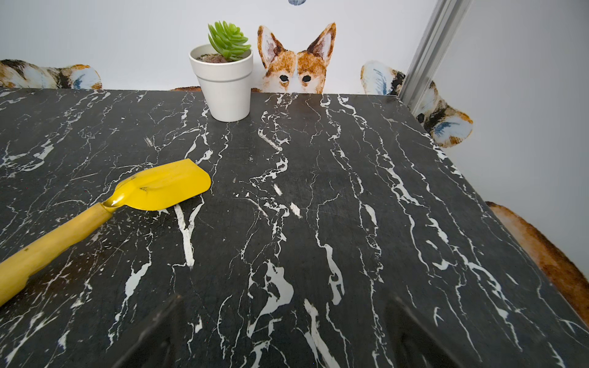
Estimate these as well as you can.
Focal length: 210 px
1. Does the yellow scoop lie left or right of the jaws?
left
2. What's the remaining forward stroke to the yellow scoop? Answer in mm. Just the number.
136
